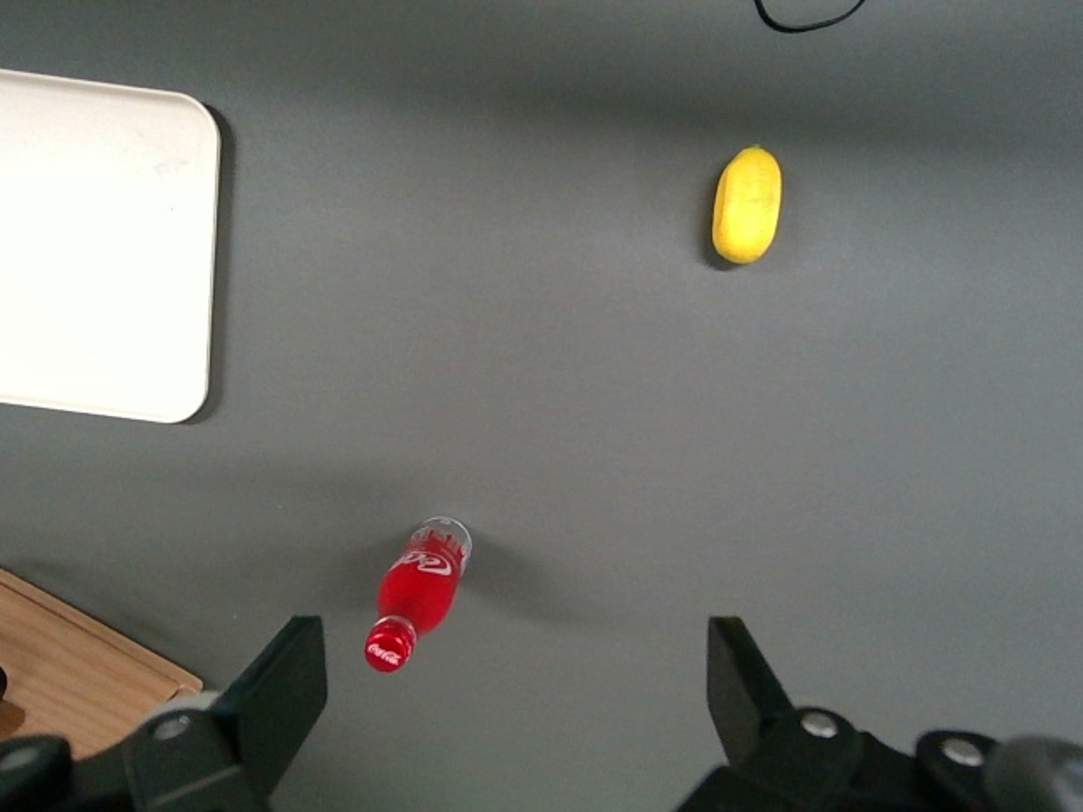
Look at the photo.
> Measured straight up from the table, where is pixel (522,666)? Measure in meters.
0.000 metres
